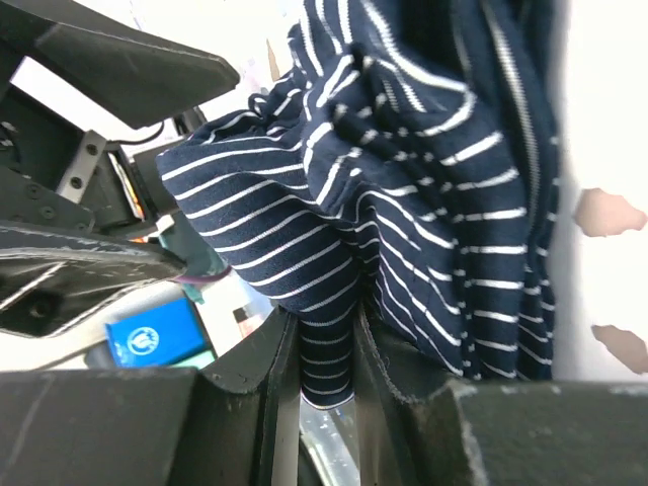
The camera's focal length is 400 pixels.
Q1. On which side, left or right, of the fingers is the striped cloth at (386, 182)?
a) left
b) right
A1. b

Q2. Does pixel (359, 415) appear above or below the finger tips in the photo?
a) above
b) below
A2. b

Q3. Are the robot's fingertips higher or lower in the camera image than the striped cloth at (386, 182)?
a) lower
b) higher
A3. a

